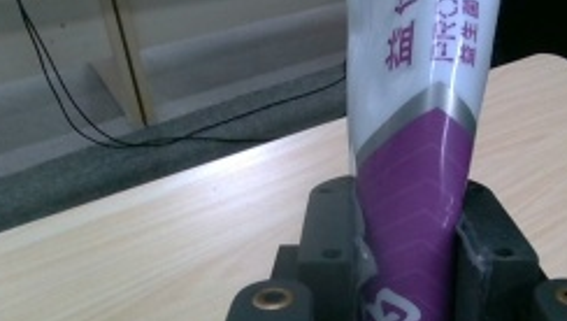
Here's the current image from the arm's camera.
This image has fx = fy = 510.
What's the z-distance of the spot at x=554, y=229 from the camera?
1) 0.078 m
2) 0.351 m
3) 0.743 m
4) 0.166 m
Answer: 2
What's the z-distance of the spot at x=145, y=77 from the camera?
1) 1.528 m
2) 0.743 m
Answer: 1
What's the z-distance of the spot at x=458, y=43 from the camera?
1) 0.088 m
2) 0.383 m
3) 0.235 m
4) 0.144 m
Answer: 1
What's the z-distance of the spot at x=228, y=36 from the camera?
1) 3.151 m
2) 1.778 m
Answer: 2
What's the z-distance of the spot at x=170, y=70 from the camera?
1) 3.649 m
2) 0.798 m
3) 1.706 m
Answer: 3
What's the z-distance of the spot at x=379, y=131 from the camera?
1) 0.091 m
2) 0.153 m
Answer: 1
